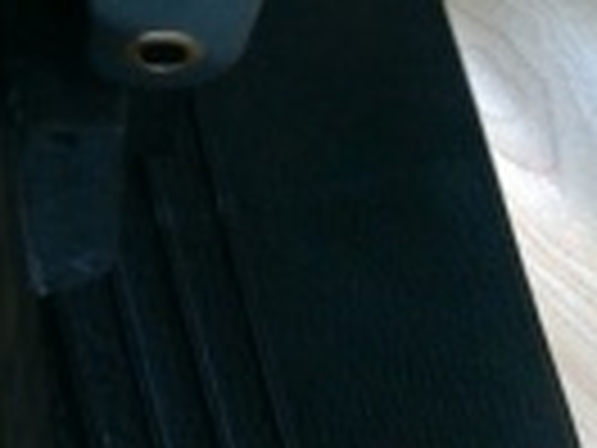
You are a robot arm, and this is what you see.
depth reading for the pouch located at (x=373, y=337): 15.0 centimetres
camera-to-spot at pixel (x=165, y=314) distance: 14.3 centimetres
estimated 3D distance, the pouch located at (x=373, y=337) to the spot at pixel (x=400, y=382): 0.8 centimetres
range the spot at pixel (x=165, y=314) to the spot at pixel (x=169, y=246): 1.0 centimetres
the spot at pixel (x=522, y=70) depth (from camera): 25.1 centimetres
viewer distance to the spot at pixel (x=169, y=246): 14.5 centimetres
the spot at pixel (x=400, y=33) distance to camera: 16.7 centimetres
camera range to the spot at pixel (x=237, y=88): 15.3 centimetres
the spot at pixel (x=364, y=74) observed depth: 16.2 centimetres
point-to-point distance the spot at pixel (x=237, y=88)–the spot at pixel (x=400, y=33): 3.0 centimetres
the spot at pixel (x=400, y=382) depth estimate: 14.9 centimetres
